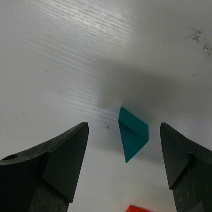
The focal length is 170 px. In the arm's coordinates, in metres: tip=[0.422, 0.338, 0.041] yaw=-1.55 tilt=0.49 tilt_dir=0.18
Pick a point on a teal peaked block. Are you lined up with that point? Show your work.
Teal peaked block: at (132, 135)
Where the gripper would land: (123, 126)
Gap right in the picture ≈ 0.008 m
Gap up in the picture ≈ -0.006 m
Picture right, in the arm's axes = (cos(yaw), sin(yaw)) = (cos(-1.55), sin(-1.55)) = (0.021, -1.000)
Picture up, in the arm's axes = (-sin(yaw), cos(yaw)) = (1.000, 0.021)
Move = gap right × picture right + gap up × picture up = 0.008 × (0.021, -1.000) + (-0.006) × (1.000, 0.021) = (-0.006, -0.008) m
Goal = tip + move = (0.422, 0.338) + (-0.006, -0.008) = (0.416, 0.330) m
Distance to move = √((-0.006)² + (-0.008)²) = 0.010 m
Lined up (within 0.02 m)? 0.010 < 0.02, so yes
